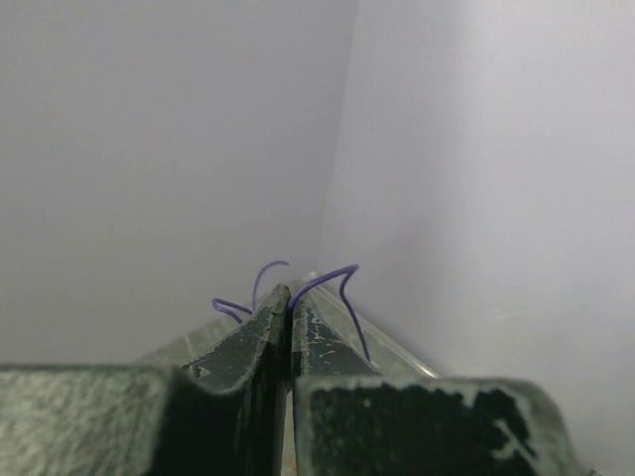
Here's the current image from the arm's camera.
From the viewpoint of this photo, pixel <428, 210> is 0.829 meters away.
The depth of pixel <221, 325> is 0.938 meters.
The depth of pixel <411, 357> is 0.937 meters.
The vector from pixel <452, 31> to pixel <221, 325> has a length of 0.722 meters.
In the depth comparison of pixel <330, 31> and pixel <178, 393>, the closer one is pixel <178, 393>.
